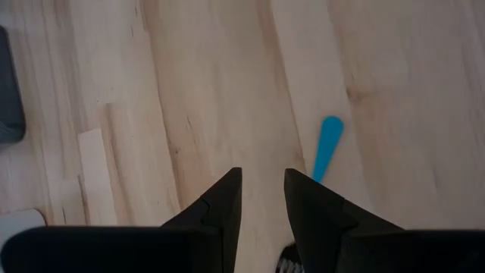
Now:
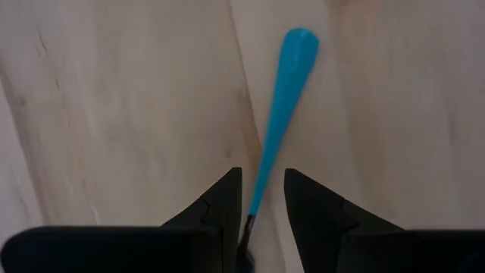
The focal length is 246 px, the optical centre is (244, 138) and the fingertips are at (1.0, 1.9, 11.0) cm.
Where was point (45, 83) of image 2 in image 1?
[188, 142]
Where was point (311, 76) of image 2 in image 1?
[340, 141]
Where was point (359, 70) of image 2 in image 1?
[372, 139]
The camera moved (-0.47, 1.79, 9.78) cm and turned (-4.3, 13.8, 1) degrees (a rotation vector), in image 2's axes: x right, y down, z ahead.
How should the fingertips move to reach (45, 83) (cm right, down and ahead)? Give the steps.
Match in image 1: (188, 142)
Lens distortion: small
With the camera's turn undone = (188, 142) rotated by (4.3, -13.8, -1) degrees = (120, 125)
Shift in x = 120 − 45 = 75 px
Pixels from centre = 120 − 244 = -124 px
Depth = (focal length × move right − pixels from centre × move ahead) / shift = (246 × (-0.47) − (-124) × 9.78) / 75 = (-115.62 − (-1212.72)) / 75 = 1097.1 / 75 = 14.6 cm
Right of the camera = (x − centre x) × depth / focal length = (45 − 244) × 14.6 / 246 = -11.8 cm
Down from the camera = (y − centre y) × depth / focal length = (83 − 138) × 14.6 / 246 = -3.3 cm
From the fingertips = (right, down, depth) − fingertips = (-11.8, -3.3, 14.6) − (1.0, 1.9, 11.0) = (-12.8, -5.2, 3.6) cm
Would the fingertips close on that exact spot? no
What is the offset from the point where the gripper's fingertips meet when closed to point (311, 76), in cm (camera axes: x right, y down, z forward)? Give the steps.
Match in image 1: (340, 141)
Lens distortion: small
With the camera's turn undone = (340, 141) rotated by (4.3, -13.8, -1) degrees = (276, 122)
Shift in y = 122 − 76 = 46 px
Pixels from centre = 122 − 138 = -16 px
Depth = (focal length × move down − pixels from centre × move ahead) / shift = (246 × 1.79 − (-16) × 9.78) / 46 = (440.34 − (-156.48)) / 46 = 596.82 / 46 = 13.0 cm
Right of the camera = (x − centre x) × depth / focal length = (311 − 244) × 13.0 / 246 = 3.5 cm
Down from the camera = (y − centre y) × depth / focal length = (76 − 138) × 13.0 / 246 = -3.3 cm
From the fingertips = (right, down, depth) − fingertips = (3.5, -3.3, 13.0) − (1.0, 1.9, 11.0) = (2.5, -5.2, 2.0) cm
Would the fingertips close on that exact spot? no
